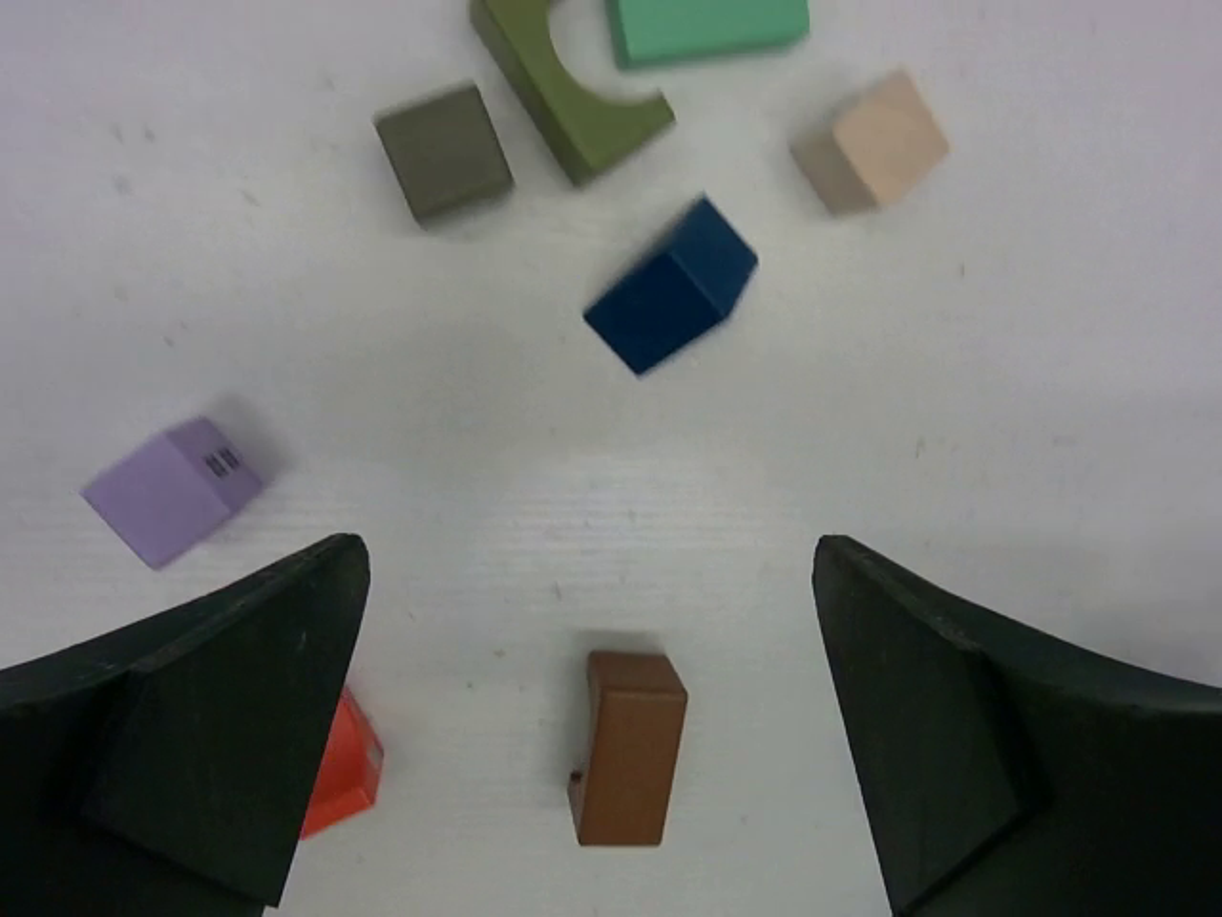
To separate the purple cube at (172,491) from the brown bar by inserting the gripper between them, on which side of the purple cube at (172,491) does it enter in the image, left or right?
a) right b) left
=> a
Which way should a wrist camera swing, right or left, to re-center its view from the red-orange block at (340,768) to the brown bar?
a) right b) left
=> a
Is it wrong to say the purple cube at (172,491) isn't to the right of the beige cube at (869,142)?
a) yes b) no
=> b
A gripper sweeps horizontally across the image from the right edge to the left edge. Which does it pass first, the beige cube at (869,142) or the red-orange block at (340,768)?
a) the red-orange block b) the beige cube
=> b
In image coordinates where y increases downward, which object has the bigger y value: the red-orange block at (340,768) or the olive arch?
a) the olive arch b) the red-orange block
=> b
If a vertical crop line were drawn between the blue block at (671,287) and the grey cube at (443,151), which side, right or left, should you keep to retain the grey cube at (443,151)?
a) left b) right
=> a
